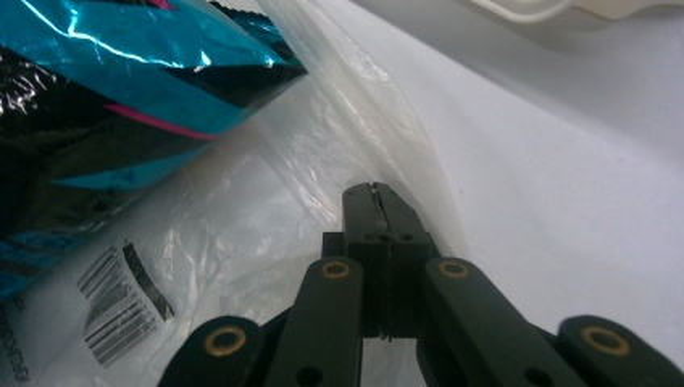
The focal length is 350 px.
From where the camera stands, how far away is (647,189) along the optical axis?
0.100 m

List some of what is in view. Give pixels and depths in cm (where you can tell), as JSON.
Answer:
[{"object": "chip bag", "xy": [121, 73]}, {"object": "barcode label", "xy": [121, 303], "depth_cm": 10.9}, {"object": "plastic bag", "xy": [242, 210], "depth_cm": 11.2}]

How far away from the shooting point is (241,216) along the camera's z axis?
0.111 meters

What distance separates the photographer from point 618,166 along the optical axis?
0.339 ft

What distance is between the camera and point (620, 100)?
10.8cm

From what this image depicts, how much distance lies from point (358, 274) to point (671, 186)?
0.097 meters

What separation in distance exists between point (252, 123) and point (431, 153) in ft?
0.200

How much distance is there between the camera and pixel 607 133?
0.106m

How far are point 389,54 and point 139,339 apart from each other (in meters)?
0.128

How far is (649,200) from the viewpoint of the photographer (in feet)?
0.326

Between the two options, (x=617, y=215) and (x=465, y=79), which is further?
(x=465, y=79)

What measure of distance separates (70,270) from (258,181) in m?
0.074

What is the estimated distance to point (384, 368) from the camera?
8.8 centimetres

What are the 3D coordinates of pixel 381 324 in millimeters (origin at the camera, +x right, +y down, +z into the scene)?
(9, 30, 79)

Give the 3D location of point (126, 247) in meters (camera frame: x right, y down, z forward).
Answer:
(-0.073, 0.018, 0.118)

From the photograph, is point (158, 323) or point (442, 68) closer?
point (158, 323)

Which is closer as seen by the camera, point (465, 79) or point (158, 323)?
point (158, 323)

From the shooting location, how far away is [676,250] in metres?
0.095
